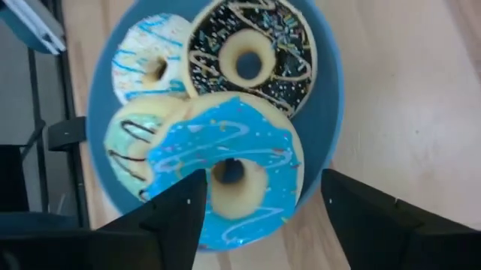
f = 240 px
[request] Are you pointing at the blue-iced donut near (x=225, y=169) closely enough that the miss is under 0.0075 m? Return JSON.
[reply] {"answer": false}
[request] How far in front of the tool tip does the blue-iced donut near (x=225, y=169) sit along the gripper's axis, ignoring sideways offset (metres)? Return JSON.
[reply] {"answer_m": 0.013}
